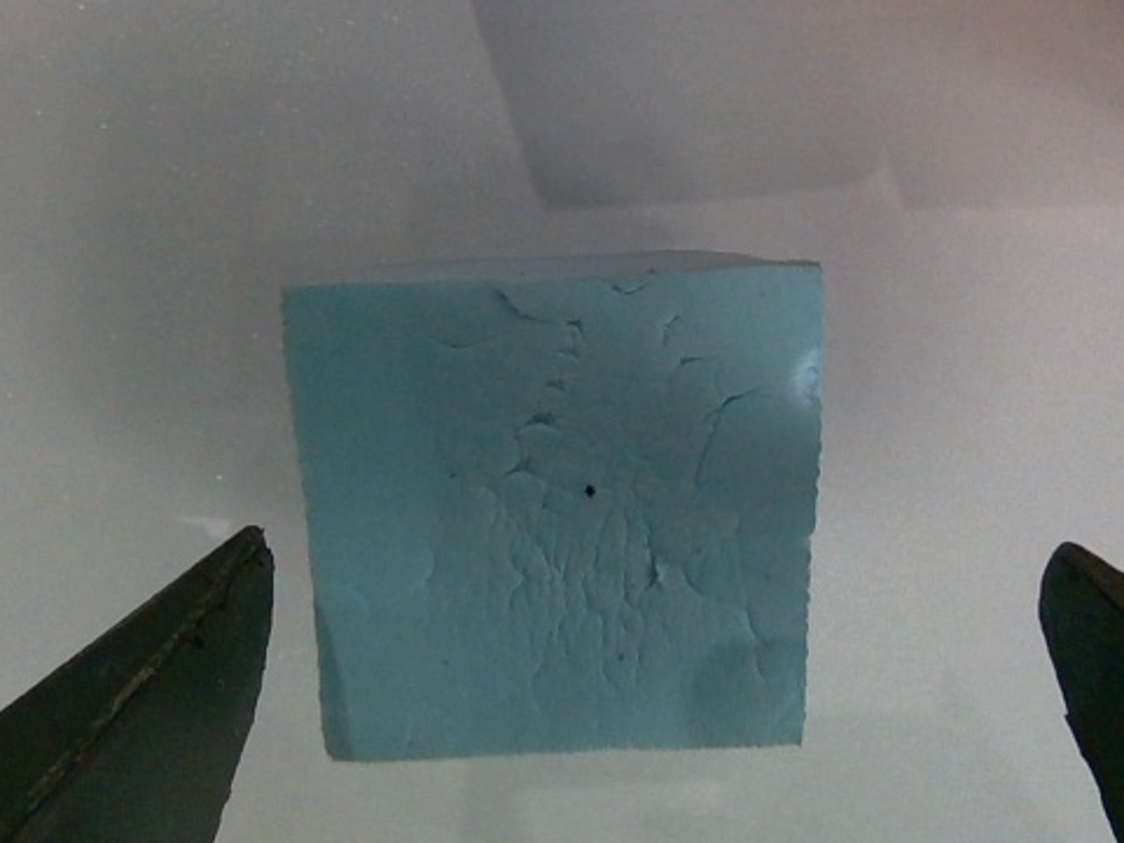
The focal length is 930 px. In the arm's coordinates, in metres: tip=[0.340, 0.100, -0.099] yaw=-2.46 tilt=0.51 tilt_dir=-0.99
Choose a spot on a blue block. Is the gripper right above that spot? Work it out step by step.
Blue block: pixel (562, 456)
Where the gripper would land: (643, 552)
Gap right in the picture ≈ -0.010 m
Gap up in the picture ≈ 0.012 m
Picture right, in the arm's axes = (cos(yaw), sin(yaw)) = (cos(-2.46), sin(-2.46)) = (-0.777, -0.630)
Picture up, in the arm's axes = (-sin(yaw), cos(yaw)) = (0.630, -0.777)
Move = gap right × picture right + gap up × picture up = -0.010 × (-0.777, -0.630) + 0.012 × (0.630, -0.777) = (0.015, -0.003) m
New position = tip + move = (0.340, 0.100) + (0.015, -0.003) = (0.355, 0.097) m
Length of the move = √(0.015² + (-0.003)²) = 0.015 m
Lined up (within 0.02 m)? 0.015 < 0.02, so yes
